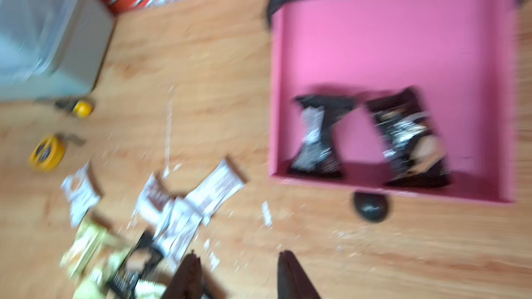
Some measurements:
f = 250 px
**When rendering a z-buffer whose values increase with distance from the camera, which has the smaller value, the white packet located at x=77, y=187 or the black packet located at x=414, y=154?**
the black packet

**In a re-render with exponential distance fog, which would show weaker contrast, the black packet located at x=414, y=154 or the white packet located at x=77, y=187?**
the white packet

